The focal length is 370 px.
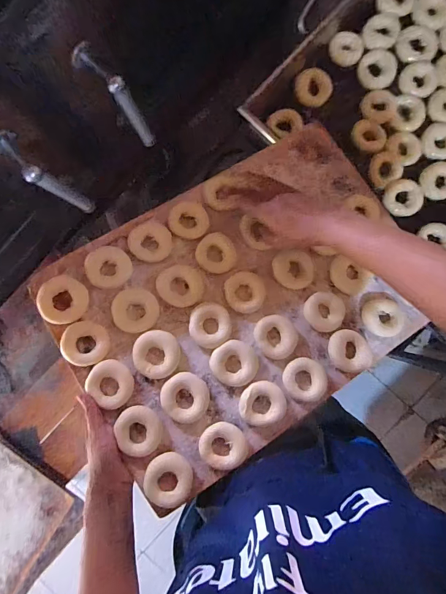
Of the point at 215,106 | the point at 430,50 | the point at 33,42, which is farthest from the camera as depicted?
the point at 215,106

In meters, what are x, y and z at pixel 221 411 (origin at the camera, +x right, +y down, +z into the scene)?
(-0.002, 0.178, 0.573)

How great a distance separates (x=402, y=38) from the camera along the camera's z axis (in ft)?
2.472

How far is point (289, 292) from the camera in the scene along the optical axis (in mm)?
627

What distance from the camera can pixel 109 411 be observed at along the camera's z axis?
1.819ft

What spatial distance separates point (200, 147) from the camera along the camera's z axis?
1133 millimetres

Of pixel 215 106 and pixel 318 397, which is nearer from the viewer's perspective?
pixel 318 397

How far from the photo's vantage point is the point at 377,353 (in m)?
1.530

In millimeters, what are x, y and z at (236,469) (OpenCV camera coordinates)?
(20, 262, 558)

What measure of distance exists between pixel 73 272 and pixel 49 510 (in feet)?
2.201

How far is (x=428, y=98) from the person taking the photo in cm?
75.0

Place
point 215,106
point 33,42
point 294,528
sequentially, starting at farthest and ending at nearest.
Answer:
point 215,106 → point 33,42 → point 294,528

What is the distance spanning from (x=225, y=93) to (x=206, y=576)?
42.23 inches

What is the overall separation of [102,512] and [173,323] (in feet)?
0.932

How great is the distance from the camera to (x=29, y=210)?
773 mm

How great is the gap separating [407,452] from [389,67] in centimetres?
139.2

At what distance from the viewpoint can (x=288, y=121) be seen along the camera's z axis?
0.765 meters

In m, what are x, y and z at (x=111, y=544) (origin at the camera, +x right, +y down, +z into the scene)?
(-0.149, 0.331, 0.492)

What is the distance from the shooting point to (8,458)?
36.58 inches

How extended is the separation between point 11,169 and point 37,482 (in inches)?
29.17

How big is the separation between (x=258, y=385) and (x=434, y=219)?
19.93 inches

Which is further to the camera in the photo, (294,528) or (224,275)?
(224,275)
